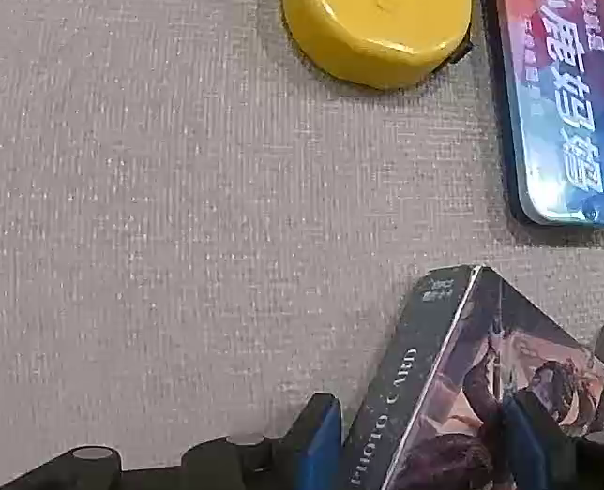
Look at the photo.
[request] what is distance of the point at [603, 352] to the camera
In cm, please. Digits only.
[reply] 19.3
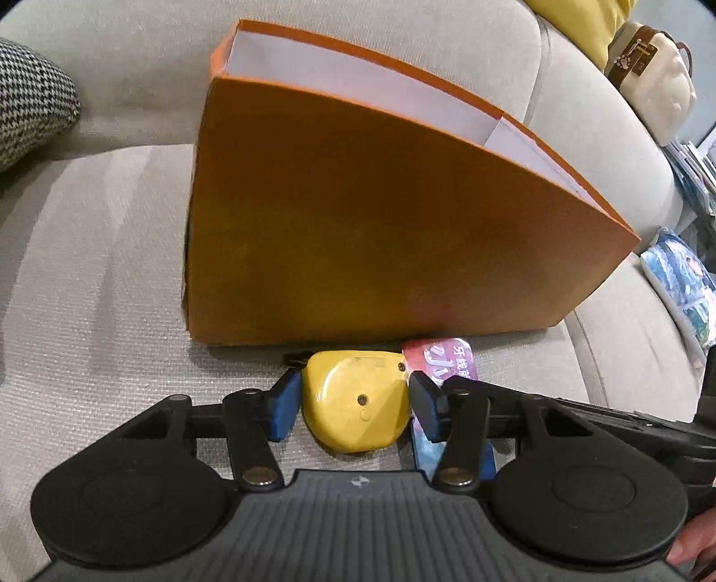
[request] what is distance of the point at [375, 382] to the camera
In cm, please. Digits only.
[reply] 14.7
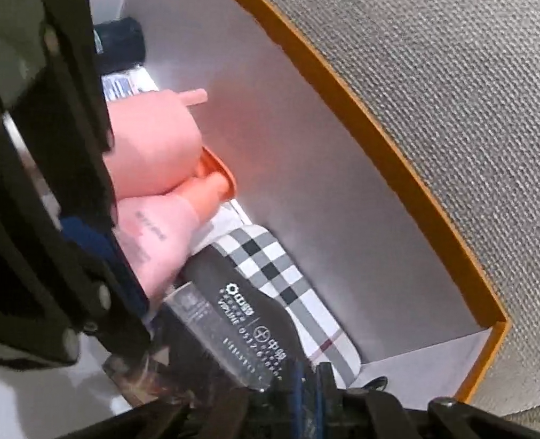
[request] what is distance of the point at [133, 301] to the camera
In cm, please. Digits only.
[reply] 13.1
